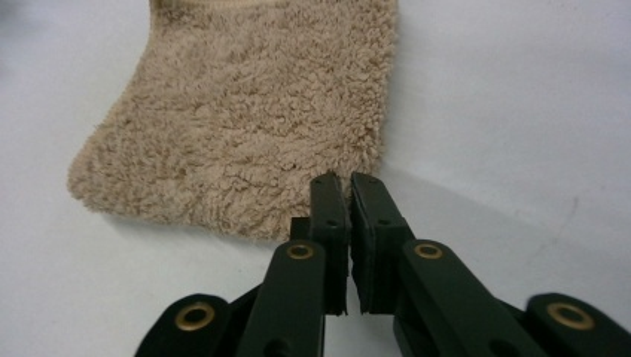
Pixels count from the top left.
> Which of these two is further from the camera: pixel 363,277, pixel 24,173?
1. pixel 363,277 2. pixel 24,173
2
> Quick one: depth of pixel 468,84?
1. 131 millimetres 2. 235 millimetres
1
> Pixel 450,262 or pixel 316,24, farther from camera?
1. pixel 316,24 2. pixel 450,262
1
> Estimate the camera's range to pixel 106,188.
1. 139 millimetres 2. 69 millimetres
1
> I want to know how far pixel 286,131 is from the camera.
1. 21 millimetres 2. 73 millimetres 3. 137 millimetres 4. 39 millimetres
3
